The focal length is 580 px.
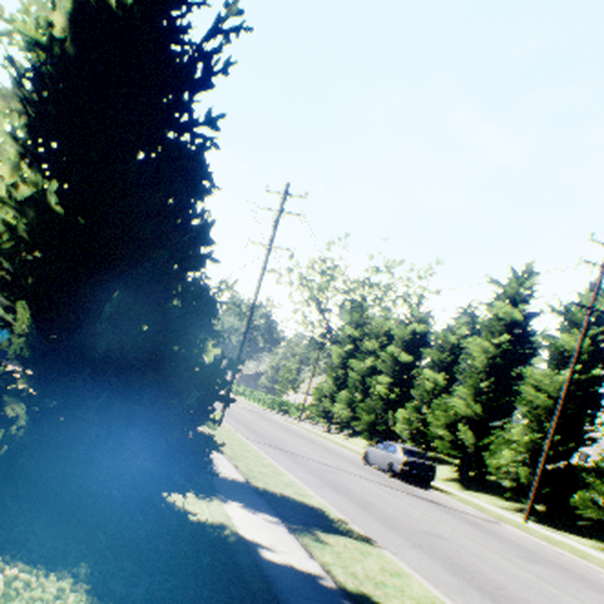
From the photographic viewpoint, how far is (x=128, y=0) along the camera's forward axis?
7845mm

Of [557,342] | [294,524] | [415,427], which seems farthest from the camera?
[415,427]

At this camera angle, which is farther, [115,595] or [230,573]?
[230,573]

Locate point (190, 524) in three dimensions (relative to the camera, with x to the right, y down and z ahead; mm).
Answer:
(-1796, 3621, 8907)

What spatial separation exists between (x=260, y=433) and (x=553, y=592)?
808 inches

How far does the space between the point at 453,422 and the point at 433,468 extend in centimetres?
669

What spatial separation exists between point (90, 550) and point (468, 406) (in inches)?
1179

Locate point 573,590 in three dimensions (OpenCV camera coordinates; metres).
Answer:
(6.00, 6.55, 13.60)

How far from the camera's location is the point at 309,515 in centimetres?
1225

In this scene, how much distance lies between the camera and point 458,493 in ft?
96.5

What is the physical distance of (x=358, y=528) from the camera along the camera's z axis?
1253 cm

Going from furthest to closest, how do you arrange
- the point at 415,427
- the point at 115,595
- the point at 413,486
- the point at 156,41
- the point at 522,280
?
1. the point at 415,427
2. the point at 522,280
3. the point at 413,486
4. the point at 156,41
5. the point at 115,595

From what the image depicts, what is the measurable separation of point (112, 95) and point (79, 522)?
6.26 metres

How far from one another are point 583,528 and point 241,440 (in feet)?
51.9

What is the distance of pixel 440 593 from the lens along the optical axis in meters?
9.20

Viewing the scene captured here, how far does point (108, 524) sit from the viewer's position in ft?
24.5

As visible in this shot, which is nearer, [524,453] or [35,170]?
[35,170]

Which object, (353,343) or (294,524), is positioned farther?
(353,343)

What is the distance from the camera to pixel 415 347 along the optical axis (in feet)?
149

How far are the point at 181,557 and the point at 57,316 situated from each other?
3661mm

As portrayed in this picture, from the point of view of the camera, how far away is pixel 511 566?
14.2 m

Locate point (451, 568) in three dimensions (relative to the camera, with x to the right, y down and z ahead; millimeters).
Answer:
(2980, 5447, 11902)

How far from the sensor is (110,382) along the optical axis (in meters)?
7.92
